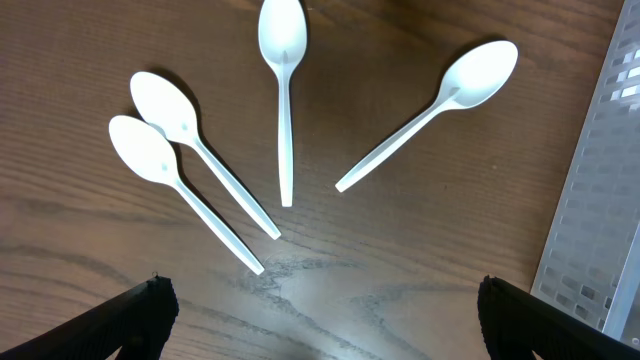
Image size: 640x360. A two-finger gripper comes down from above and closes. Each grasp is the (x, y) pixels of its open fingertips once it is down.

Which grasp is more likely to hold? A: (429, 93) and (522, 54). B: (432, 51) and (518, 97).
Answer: B

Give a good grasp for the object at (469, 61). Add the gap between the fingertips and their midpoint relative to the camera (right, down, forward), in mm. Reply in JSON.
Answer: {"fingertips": [[443, 36], [498, 122]], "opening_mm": 80, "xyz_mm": [115, -78, 250]}

